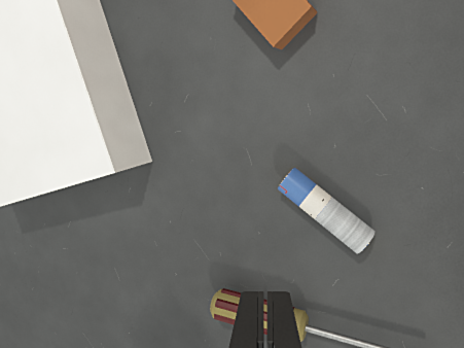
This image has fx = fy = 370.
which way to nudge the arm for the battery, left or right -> Right
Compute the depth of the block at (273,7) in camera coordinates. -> 0.21 meters
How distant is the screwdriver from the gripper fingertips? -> 0.14 meters
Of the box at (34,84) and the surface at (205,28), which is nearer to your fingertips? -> The surface at (205,28)
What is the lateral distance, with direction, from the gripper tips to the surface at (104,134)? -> Left 0.11 meters
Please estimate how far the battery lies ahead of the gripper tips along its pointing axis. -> 0.09 meters
